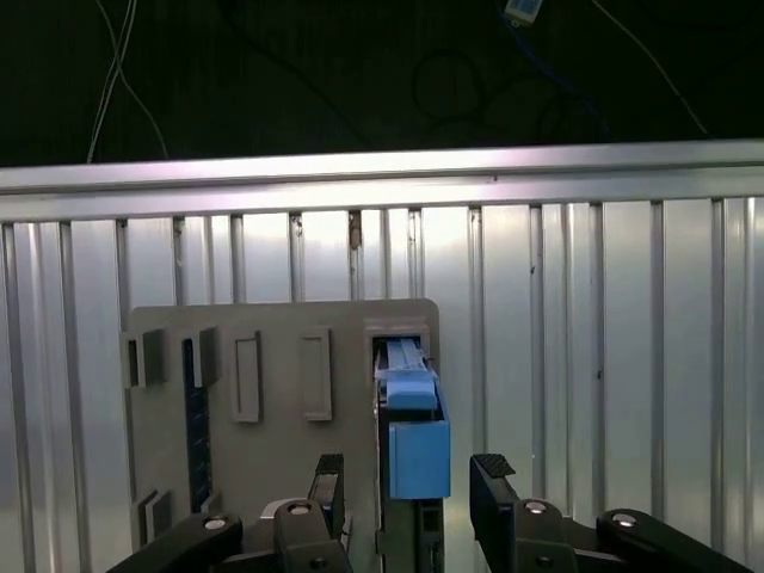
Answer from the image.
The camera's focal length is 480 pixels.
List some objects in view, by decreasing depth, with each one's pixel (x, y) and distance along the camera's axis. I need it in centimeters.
- gray plastic board: [287, 386]; 31.3 cm
- blue plastic block: [419, 453]; 16.0 cm
- blue plastic block: [411, 384]; 15.8 cm

